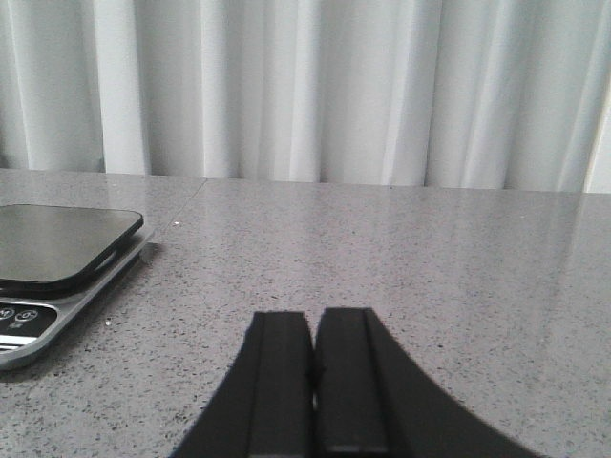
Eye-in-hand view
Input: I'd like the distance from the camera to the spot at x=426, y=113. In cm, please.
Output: Roughly 68.9 cm.
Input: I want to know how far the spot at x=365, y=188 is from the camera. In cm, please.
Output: Looks like 68.9 cm.
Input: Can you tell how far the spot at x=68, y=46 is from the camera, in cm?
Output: That's 67.6 cm.
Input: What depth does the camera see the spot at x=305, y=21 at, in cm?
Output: 63.7 cm from the camera.
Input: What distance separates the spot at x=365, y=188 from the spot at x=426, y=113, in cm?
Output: Around 14.1 cm.
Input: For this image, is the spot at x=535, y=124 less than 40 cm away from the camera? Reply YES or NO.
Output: NO
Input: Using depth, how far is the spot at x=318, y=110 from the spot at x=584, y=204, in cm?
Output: 39.1 cm
